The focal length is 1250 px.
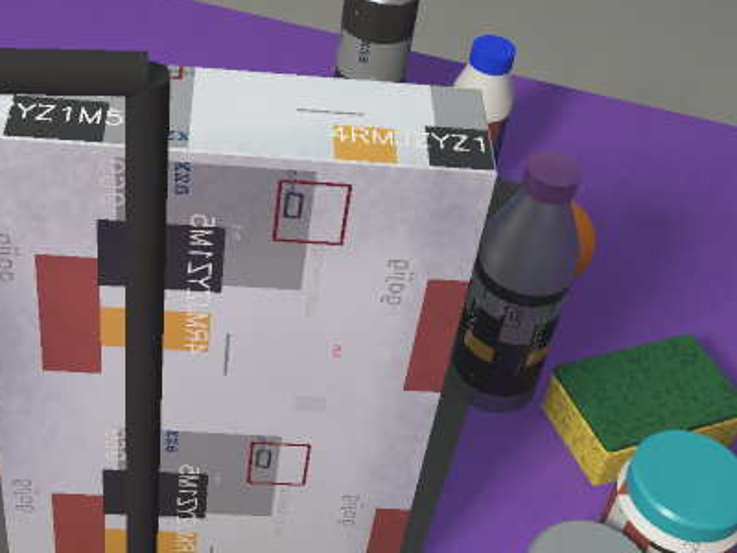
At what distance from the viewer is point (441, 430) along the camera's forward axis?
2.492ft

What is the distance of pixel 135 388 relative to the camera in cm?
32.9

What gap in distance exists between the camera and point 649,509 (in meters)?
0.598

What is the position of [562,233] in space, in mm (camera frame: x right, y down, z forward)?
(106, -24, 689)

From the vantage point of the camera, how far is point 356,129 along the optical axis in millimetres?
471

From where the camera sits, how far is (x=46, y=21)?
1.020 metres

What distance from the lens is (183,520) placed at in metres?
0.607

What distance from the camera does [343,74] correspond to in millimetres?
909

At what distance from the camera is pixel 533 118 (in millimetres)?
1007

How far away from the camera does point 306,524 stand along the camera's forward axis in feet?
2.011

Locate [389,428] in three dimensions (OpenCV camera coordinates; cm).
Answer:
(0.9, 6.8, 56.4)

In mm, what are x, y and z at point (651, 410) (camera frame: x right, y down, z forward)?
(166, 79, 744)
